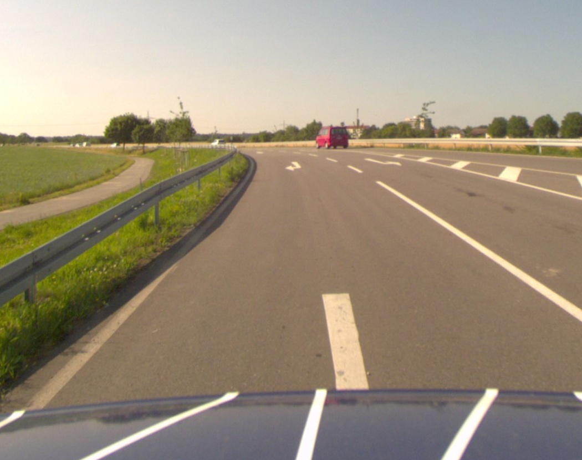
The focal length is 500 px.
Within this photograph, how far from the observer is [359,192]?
13.1m

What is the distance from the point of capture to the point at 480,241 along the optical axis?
7.22 meters

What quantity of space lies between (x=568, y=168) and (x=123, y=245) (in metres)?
14.8

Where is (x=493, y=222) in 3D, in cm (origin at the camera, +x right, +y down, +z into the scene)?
(349, -13, 851)

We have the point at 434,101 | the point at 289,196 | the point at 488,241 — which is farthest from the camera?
the point at 434,101

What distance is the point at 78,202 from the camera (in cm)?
2478

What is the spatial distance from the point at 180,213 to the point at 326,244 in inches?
143

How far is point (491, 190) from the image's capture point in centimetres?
1223

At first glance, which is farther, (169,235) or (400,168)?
(400,168)

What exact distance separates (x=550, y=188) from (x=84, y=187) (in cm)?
2950

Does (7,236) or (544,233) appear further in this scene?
(7,236)

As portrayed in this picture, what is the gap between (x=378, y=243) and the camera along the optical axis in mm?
7481

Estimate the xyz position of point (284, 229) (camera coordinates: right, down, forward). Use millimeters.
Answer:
(-74, -37, 8824)

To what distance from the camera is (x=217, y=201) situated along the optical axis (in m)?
11.7

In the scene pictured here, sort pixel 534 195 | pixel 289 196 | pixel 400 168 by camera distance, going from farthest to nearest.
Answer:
1. pixel 400 168
2. pixel 289 196
3. pixel 534 195

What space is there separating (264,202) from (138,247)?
4.69m

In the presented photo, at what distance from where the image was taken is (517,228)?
798 centimetres

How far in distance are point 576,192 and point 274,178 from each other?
9.34 m

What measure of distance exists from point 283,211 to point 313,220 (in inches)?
62.8

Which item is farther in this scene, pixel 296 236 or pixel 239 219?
pixel 239 219

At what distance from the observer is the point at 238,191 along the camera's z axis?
1441 centimetres

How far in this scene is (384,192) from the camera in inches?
503

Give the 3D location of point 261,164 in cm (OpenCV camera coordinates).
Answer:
(-128, -309, 2380)
